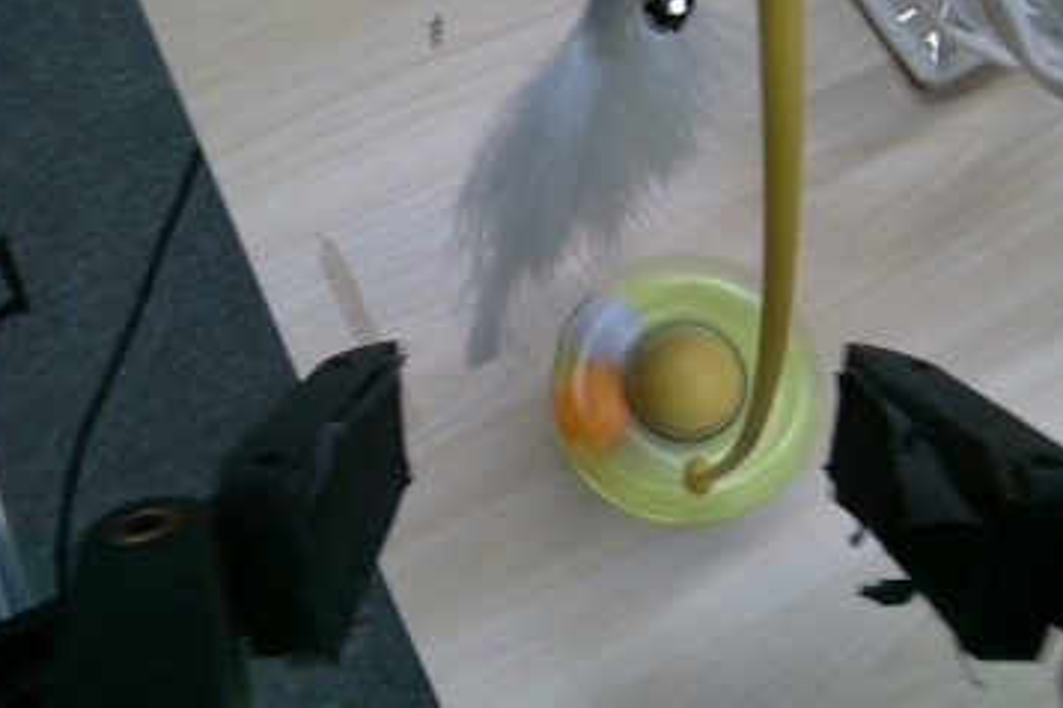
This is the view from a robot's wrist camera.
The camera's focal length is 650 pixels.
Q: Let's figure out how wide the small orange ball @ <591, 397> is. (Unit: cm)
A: 2.3 centimetres
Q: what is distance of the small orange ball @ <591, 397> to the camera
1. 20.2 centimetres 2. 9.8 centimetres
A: 1. 20.2 centimetres
